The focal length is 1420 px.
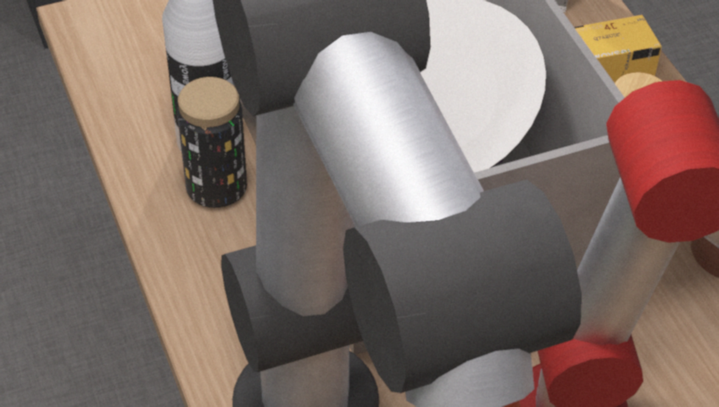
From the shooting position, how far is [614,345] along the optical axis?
4.060 ft

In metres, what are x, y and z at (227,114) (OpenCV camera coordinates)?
(-0.137, -0.092, 1.472)

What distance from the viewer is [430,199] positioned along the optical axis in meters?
0.871

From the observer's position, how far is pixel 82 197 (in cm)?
277.8

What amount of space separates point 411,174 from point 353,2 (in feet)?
0.383

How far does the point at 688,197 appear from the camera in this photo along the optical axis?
42.37 inches

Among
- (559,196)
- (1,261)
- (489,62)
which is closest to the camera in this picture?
(559,196)

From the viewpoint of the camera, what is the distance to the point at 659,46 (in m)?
1.643

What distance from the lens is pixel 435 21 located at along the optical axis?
1.512 metres

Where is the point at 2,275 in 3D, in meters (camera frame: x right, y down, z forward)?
(-0.666, 0.135, 2.646)

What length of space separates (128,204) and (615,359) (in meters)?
0.605

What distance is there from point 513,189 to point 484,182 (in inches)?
16.69

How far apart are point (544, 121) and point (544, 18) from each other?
0.128 meters

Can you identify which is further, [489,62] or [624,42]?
[624,42]

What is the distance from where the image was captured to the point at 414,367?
84.9 centimetres

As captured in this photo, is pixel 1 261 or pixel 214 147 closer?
pixel 214 147

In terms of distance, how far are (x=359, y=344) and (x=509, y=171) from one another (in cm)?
25.0

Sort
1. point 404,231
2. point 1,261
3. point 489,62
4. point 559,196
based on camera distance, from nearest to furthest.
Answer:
point 404,231 < point 559,196 < point 489,62 < point 1,261

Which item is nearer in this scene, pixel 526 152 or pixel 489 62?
pixel 489 62

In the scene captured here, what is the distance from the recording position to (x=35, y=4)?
2971 millimetres

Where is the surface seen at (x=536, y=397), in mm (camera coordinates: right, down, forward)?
(171, 187, 1367)

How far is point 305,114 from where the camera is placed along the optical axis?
0.914 meters

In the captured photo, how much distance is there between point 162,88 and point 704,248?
66.0cm
